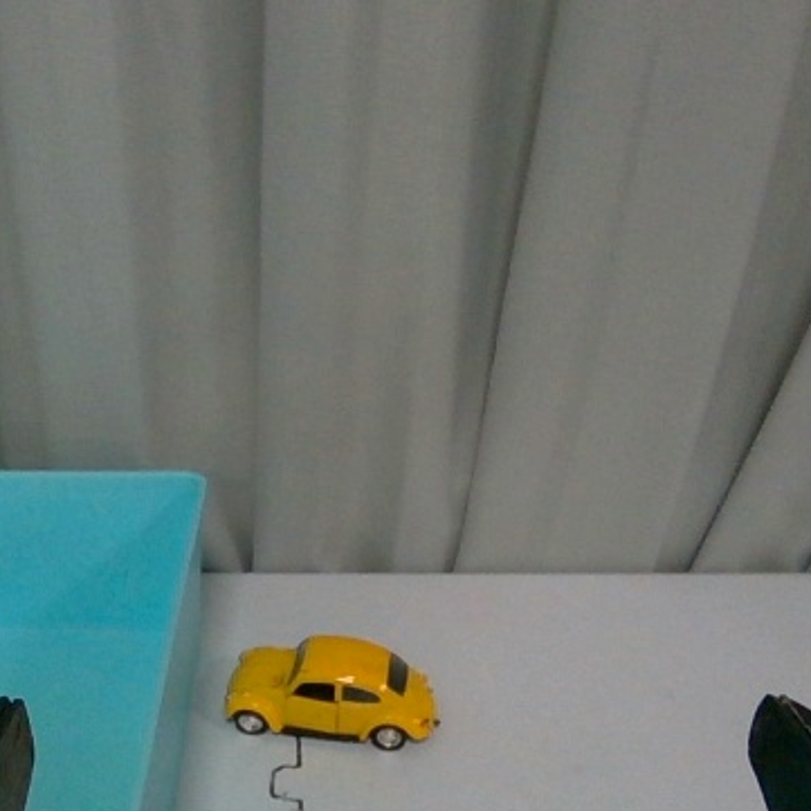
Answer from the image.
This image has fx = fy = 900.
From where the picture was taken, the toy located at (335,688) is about 43 centimeters away.
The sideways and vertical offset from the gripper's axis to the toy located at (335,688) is 1 centimeter to the right and 22 centimeters down.
